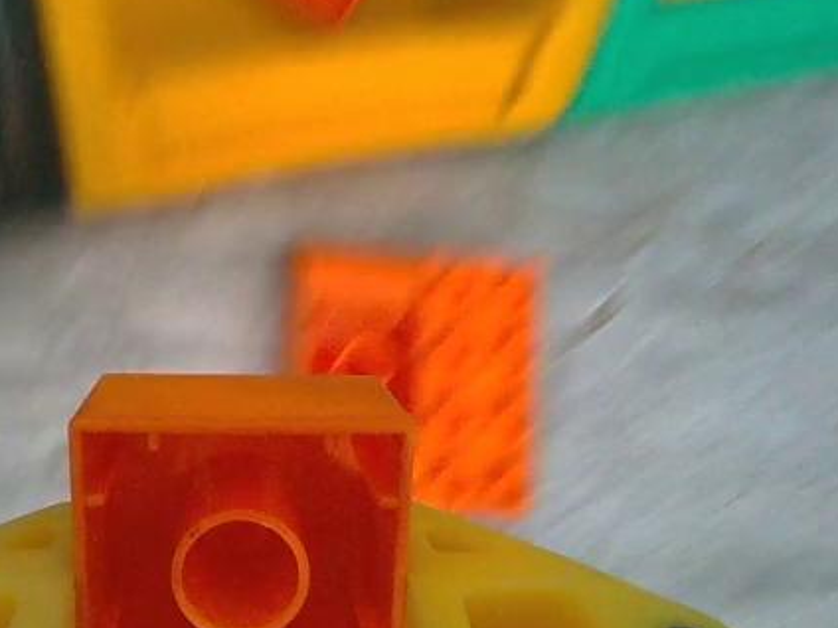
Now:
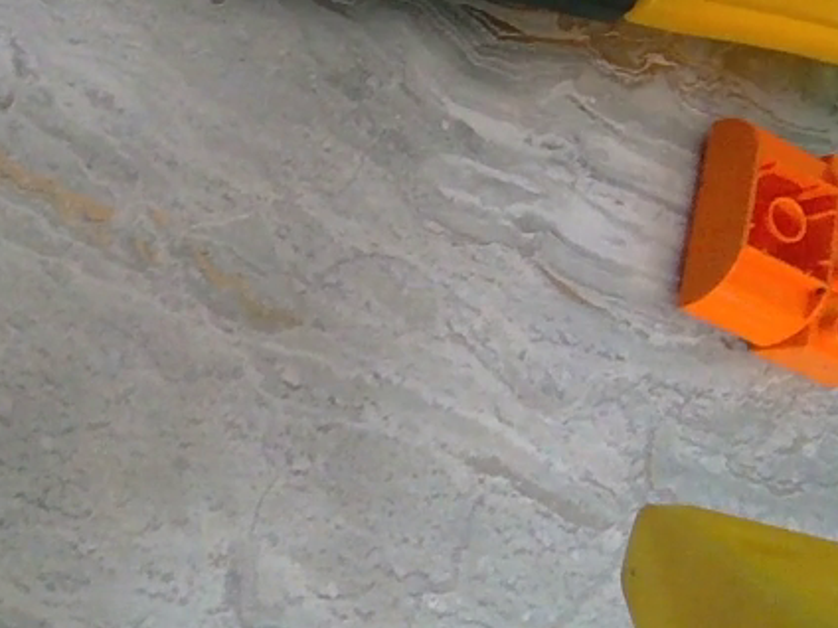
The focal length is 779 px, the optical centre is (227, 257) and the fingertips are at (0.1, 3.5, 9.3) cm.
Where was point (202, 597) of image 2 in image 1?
out of view
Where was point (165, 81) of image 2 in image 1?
out of view
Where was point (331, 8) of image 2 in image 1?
out of view
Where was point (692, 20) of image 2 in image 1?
[158, 180]
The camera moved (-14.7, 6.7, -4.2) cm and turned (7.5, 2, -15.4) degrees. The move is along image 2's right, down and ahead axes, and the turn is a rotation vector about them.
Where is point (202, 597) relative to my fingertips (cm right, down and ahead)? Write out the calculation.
In image 1: out of view, so can't triangulate
Depth ≈ 17.9 cm
Right of the camera = (x − centre x) × depth ÷ focal length = (202 − 227) × 17.9 ÷ 779 = -0.6 cm
Down from the camera = (y − centre y) × depth ÷ focal length = (597 − 257) × 17.9 ÷ 779 = 7.8 cm
From the fingertips = (right, down, depth) − fingertips = (-0.6, 7.8, 17.9) − (0.1, 3.5, 9.3) = (-0.7, 4.3, 8.6) cm
Between the fingers? no
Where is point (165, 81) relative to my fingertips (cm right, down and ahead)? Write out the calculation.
In image 1: out of view, so can't triangulate
Depth ≈ 20.1 cm
Right of the camera = (x − centre x) × depth ÷ focal length = (165 − 227) × 20.1 ÷ 779 = -1.6 cm
Down from the camera = (y − centre y) × depth ÷ focal length = (81 − 257) × 20.1 ÷ 779 = -4.5 cm
From the fingertips = (right, down, depth) − fingertips = (-1.6, -4.5, 20.1) − (0.1, 3.5, 9.3) = (-1.7, -8.0, 10.8) cm
Between the fingers? no
